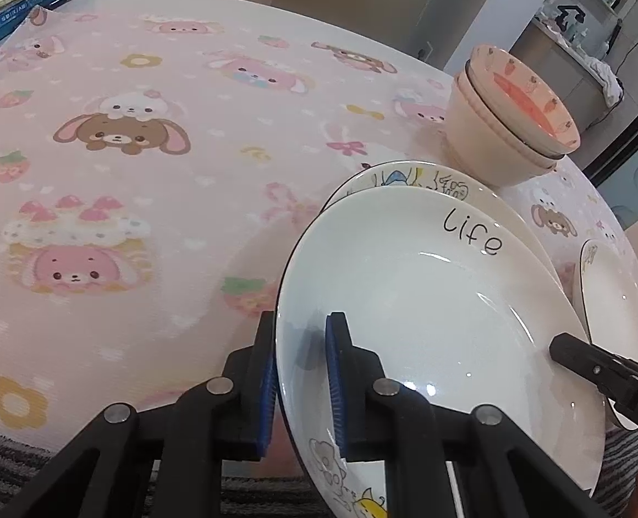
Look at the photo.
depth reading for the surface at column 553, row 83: 1182 millimetres.
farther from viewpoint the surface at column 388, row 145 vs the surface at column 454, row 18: The surface at column 454, row 18.
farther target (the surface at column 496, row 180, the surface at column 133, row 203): The surface at column 496, row 180.
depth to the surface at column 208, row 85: 227 millimetres.
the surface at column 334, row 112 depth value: 258 millimetres.
